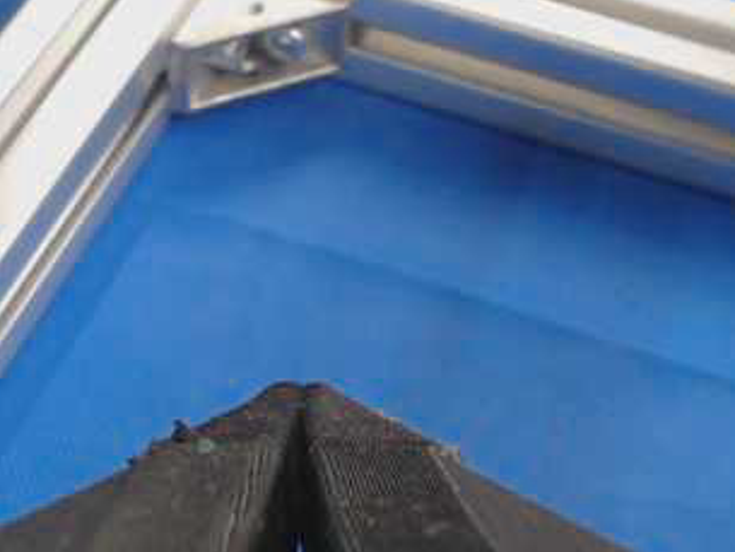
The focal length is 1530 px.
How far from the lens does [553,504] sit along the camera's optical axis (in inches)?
10.61

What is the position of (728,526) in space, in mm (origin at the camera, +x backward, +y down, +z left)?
(-270, 44, -63)

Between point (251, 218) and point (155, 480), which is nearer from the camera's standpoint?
point (155, 480)

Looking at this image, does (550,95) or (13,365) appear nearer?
(13,365)

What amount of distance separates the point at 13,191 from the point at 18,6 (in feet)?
0.281

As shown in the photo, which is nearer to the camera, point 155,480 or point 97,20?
point 155,480

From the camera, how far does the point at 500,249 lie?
1.018ft

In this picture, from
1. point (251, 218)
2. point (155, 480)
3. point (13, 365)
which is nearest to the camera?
point (155, 480)

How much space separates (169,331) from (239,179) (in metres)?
0.043

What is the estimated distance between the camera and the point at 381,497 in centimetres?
10.8

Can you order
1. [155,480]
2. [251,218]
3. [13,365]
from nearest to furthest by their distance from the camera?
[155,480]
[13,365]
[251,218]

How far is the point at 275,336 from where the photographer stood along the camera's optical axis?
0.289 metres

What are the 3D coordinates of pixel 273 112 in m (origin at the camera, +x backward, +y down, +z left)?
(-0.332, -0.035, 0.020)

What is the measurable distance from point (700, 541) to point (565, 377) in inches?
1.60

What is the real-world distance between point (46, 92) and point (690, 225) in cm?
13.3

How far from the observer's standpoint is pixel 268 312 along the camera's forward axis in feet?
0.962

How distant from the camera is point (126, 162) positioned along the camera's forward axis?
12.15 inches

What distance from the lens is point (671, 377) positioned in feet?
0.957

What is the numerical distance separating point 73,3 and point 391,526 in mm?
233

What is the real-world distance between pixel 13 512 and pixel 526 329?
103 millimetres

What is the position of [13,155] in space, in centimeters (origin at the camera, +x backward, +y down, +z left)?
(-28.5, -2.3, 6.6)

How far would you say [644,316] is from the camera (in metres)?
0.301

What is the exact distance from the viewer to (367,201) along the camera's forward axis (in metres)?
0.316
